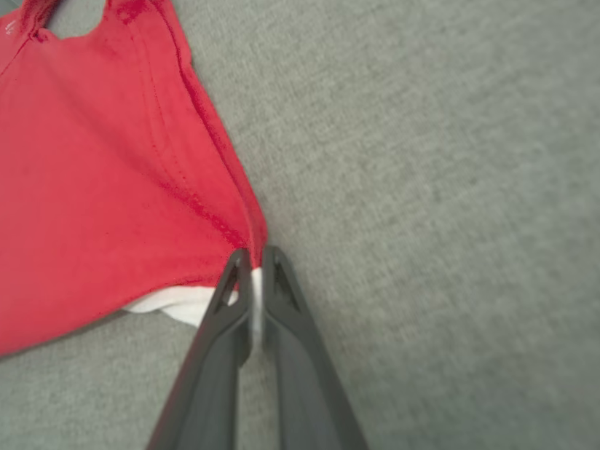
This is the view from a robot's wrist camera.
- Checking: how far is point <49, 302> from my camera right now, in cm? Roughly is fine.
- 12 cm
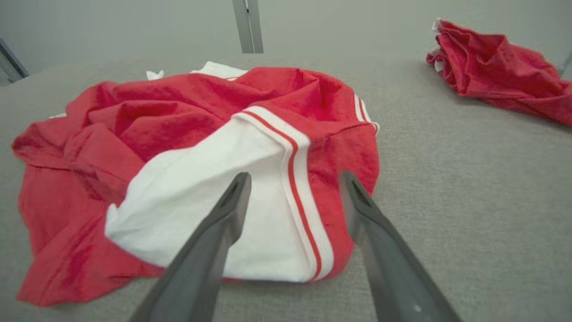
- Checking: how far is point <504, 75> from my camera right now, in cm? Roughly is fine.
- 22 cm
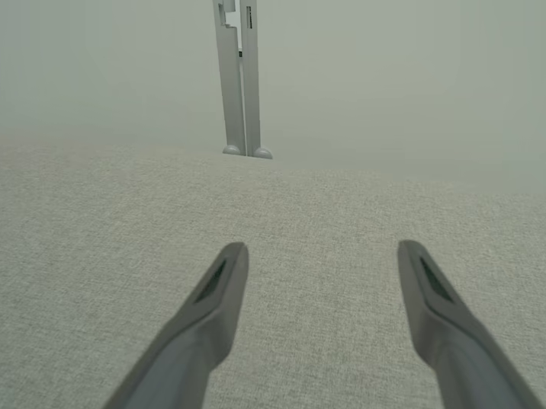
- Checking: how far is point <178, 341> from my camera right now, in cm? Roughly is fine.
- 7 cm
